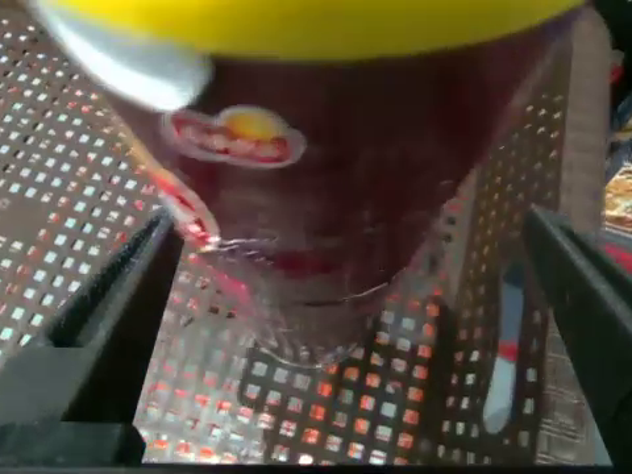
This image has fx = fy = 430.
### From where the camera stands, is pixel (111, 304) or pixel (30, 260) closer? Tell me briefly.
I'd say pixel (111, 304).

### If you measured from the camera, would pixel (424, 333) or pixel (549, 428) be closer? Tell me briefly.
It's pixel (549, 428).

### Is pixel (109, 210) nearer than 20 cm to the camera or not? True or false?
false

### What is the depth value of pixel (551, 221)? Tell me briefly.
That's 11.7 cm.

